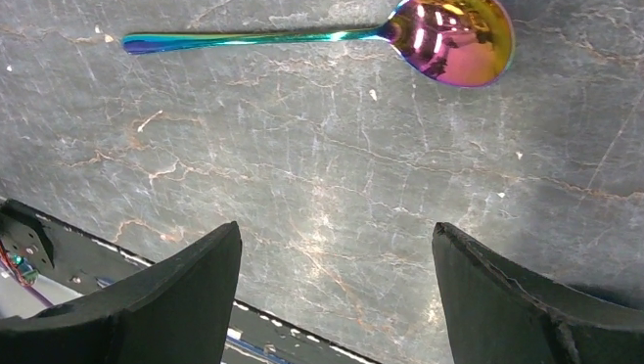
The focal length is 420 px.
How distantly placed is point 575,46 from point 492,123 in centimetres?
4.5

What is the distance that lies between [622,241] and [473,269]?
139mm

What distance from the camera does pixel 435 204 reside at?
8.85 inches

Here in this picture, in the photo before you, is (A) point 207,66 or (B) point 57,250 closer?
(A) point 207,66

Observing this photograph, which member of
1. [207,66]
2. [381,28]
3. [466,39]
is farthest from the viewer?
[207,66]

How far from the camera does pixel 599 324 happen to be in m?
0.059

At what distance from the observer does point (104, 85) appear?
0.277 meters

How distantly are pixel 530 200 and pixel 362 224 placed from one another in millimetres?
96

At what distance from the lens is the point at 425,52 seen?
0.514 feet

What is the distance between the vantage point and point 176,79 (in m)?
0.249

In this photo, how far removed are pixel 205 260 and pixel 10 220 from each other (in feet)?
1.426

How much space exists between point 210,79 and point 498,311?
0.654 ft

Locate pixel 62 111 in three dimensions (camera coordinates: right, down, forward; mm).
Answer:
(-187, -51, 312)

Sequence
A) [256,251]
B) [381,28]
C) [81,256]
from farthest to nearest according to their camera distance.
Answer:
[81,256] → [256,251] → [381,28]

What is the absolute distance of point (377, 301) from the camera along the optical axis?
29.3 cm

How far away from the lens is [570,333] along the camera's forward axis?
0.059 metres

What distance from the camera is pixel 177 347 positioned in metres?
0.093

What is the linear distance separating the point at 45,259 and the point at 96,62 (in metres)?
0.293

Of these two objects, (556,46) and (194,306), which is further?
(556,46)

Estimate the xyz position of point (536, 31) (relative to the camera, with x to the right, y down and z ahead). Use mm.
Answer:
(83, -58, 159)

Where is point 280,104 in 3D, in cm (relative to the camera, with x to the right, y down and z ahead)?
(-2.2, -4.2, 22.9)

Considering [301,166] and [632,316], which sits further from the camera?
[301,166]

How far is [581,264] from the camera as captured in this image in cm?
20.9
